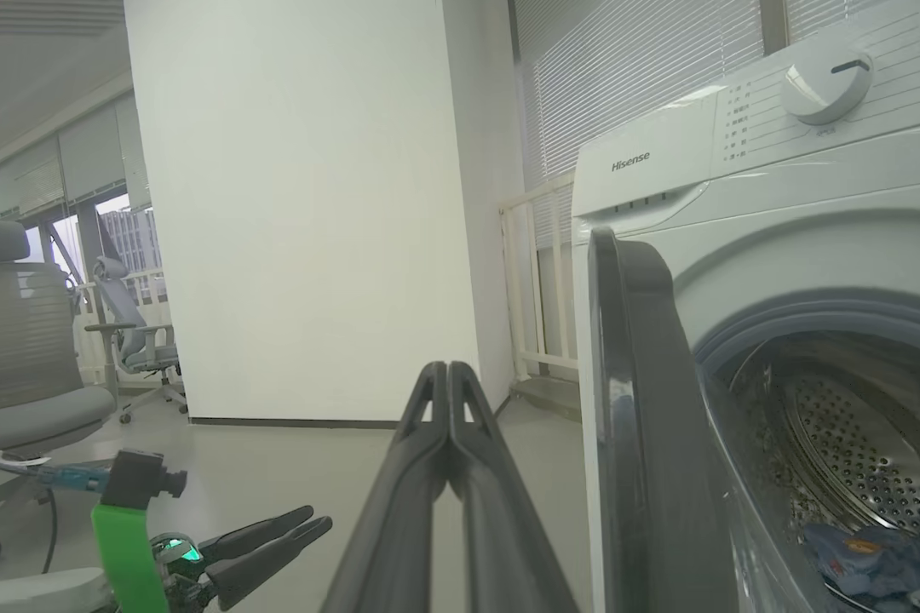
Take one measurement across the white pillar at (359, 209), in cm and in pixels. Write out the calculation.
Real span ~ 163.9 cm
Endpoints: (154, 209), (495, 209)
Span in pixels = 495 - 154 = 341 px
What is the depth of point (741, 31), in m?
1.168
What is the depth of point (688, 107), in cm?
40.1
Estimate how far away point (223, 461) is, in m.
1.721
